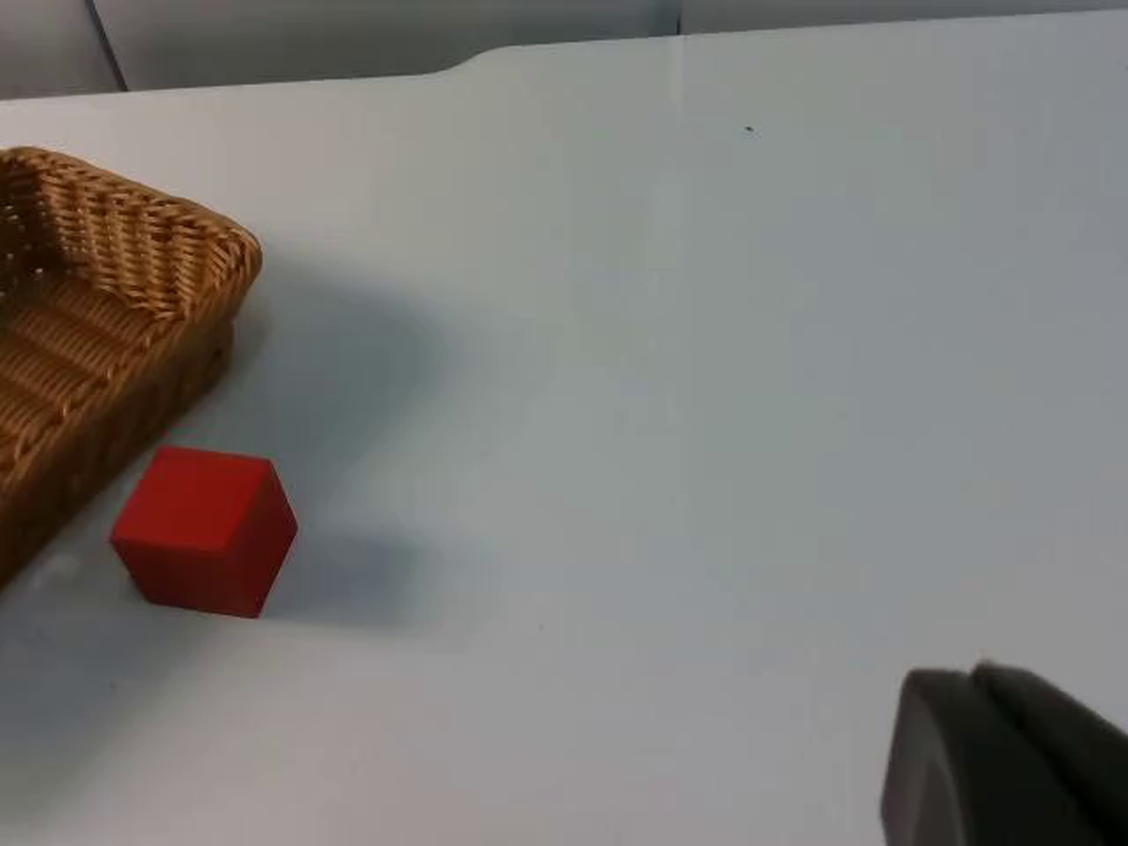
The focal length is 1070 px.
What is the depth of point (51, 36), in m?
0.763
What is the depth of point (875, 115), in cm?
66.8
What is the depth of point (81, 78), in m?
0.787
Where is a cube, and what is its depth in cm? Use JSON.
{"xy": [205, 527], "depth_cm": 42.2}
